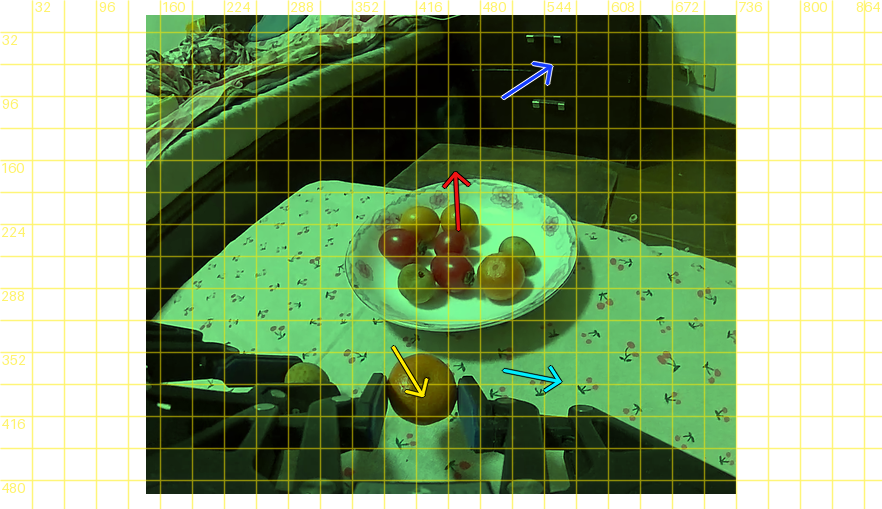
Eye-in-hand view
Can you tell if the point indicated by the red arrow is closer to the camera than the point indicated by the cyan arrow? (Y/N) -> N
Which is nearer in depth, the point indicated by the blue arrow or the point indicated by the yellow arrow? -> the point indicated by the yellow arrow
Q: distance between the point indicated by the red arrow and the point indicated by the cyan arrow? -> 12.6 inches
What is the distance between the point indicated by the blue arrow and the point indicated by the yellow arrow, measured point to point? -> 38.0 inches
